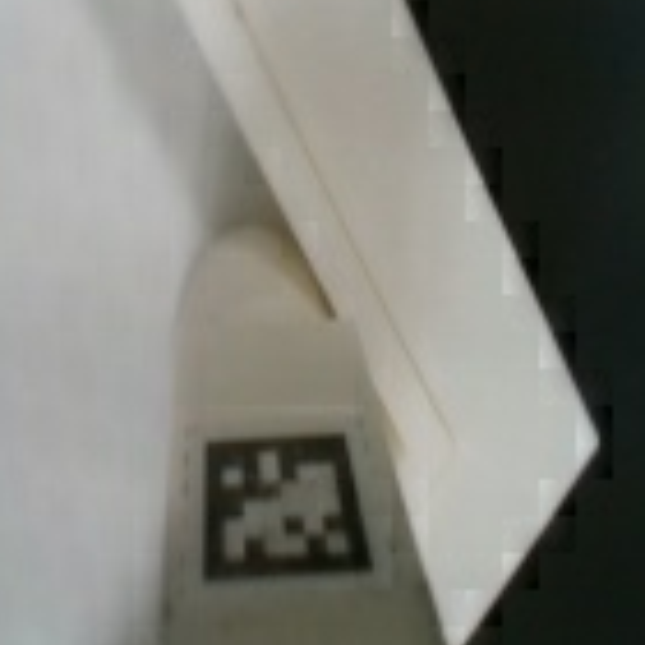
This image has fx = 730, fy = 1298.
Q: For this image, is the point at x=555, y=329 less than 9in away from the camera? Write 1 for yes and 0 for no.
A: 1
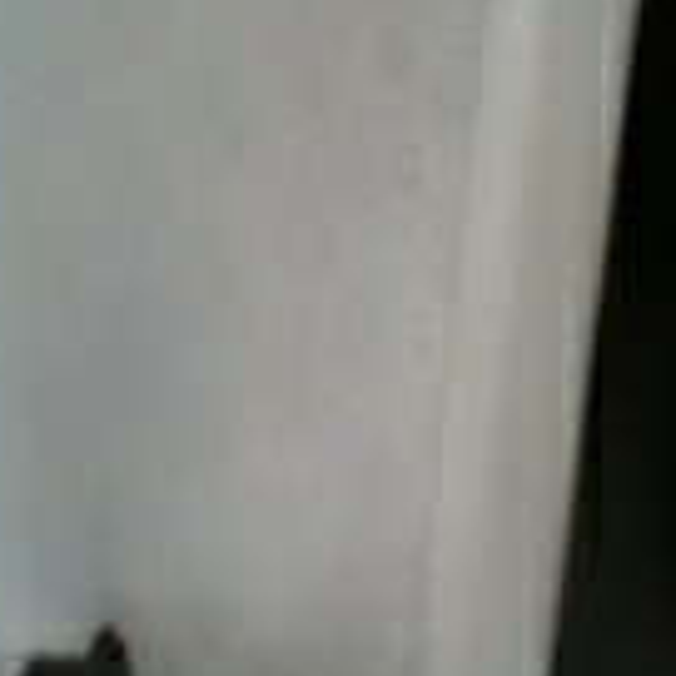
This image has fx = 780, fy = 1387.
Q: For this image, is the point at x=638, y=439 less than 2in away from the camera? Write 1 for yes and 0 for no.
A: 0
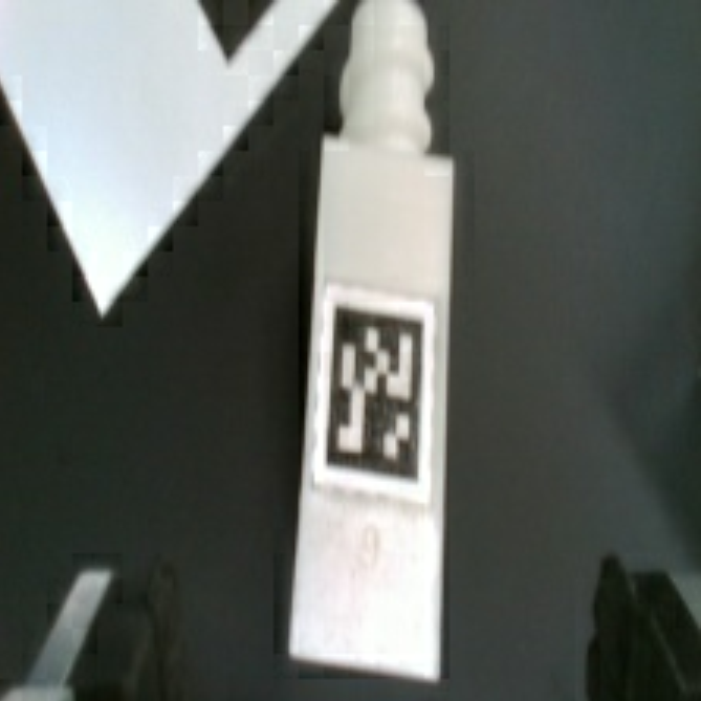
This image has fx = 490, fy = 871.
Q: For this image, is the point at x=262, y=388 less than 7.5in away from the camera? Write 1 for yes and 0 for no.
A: 1
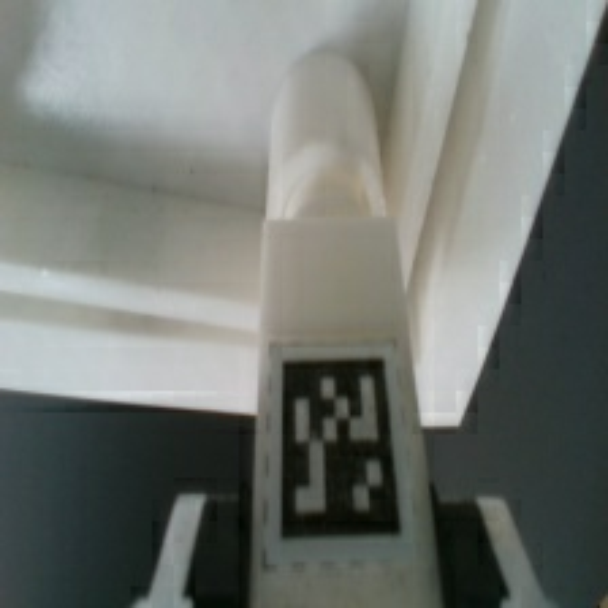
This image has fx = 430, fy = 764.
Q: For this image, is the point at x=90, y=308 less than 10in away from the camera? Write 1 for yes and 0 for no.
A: 1
